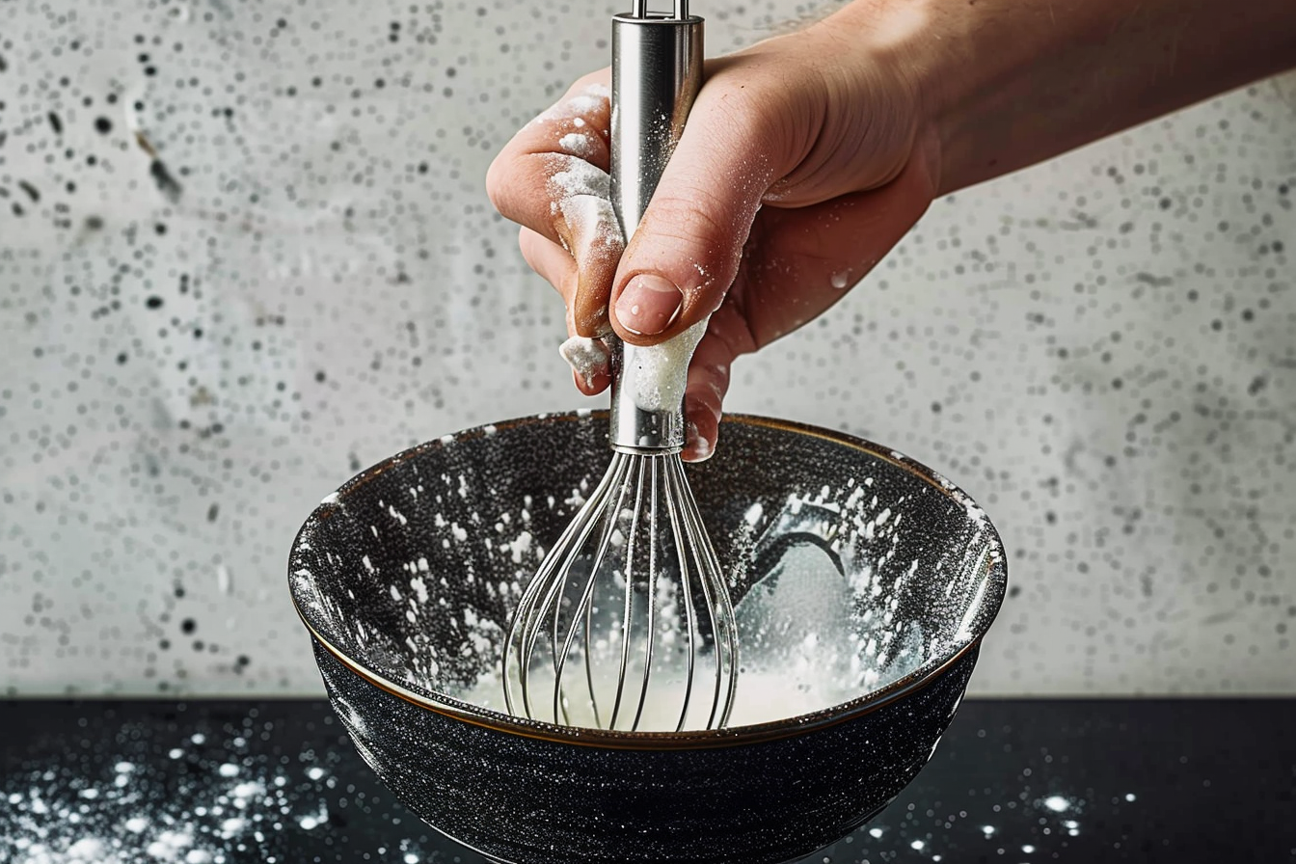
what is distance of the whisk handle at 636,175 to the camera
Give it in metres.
0.550

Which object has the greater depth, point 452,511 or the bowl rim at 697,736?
point 452,511

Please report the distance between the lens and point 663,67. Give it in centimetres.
53.1

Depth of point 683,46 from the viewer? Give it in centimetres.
53.0

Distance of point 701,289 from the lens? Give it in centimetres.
53.3

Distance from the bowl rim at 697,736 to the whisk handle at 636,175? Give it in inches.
6.6

